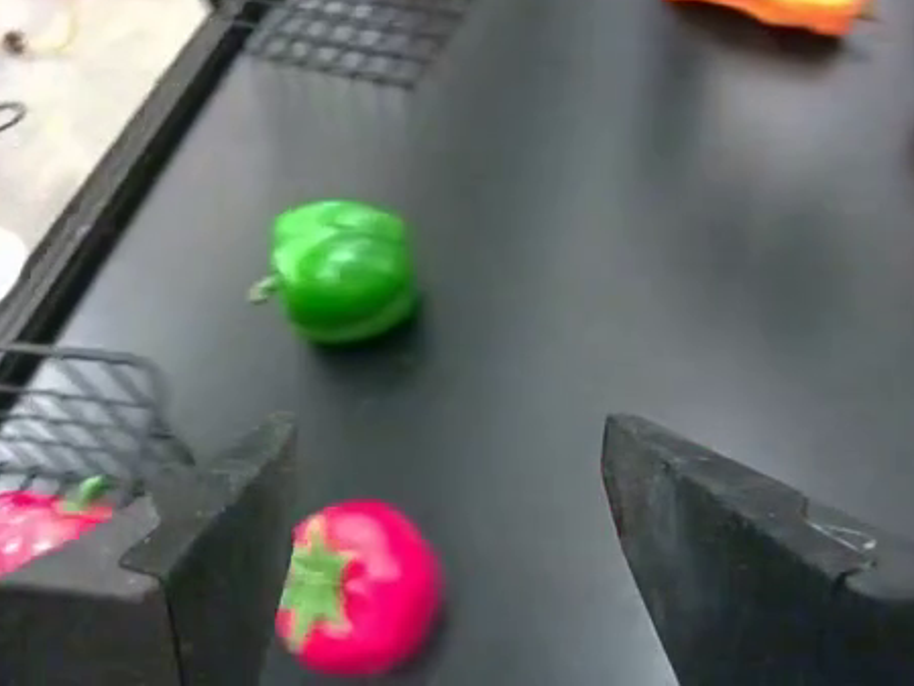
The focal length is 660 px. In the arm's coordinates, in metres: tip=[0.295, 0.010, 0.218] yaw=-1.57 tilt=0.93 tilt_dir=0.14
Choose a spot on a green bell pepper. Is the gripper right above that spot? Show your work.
Green bell pepper: pixel (338, 271)
Going straight down, the gripper lands at: (509, 634)
Gap right in the picture ≈ -0.069 m
Gap up in the picture ≈ 0.165 m
Picture right, in the arm's axes = (cos(yaw), sin(yaw)) = (cos(-1.57), sin(-1.57)) = (0.001, -1.000)
Picture up, in the arm's axes = (-sin(yaw), cos(yaw)) = (1.000, 0.001)
Move = gap right × picture right + gap up × picture up = -0.069 × (0.001, -1.000) + 0.165 × (1.000, 0.001) = (0.165, 0.069) m
New position = tip + move = (0.295, 0.010) + (0.165, 0.069) = (0.460, 0.079) m
Distance to move = √(0.165² + 0.069²) = 0.179 m
Lined up (within 0.02 m)? 0.179 ≥ 0.02, so no
